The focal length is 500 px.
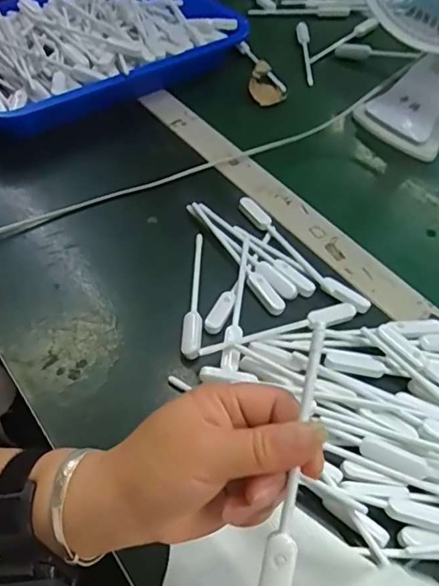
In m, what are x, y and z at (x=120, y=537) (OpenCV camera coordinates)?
(-0.051, 0.126, 0.241)

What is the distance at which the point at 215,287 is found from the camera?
0.449 m

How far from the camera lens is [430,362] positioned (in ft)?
1.366

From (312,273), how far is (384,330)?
8.9cm

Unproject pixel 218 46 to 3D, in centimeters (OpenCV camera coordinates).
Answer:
(-0.7, -29.2, 66.5)

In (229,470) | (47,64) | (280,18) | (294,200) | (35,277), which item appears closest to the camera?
(229,470)

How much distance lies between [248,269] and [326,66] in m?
0.409

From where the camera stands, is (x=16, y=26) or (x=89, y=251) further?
(x=16, y=26)

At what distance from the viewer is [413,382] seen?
0.410 metres

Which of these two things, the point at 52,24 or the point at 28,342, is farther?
the point at 52,24

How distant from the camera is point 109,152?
1.936 ft

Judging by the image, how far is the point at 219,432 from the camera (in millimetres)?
233

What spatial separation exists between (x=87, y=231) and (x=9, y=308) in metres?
0.116

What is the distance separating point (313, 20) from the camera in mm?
830

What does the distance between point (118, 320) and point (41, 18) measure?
44.4 centimetres

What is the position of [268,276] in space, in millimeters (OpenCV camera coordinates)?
(40, -12, 465)

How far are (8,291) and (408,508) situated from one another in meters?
0.361

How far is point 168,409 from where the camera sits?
0.249 meters

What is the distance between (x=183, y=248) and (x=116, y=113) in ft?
0.848

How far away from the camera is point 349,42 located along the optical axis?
0.781m

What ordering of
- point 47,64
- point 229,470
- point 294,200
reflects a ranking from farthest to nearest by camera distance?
point 47,64, point 294,200, point 229,470

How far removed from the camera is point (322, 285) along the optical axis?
46.6 centimetres

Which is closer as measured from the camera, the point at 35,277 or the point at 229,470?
the point at 229,470
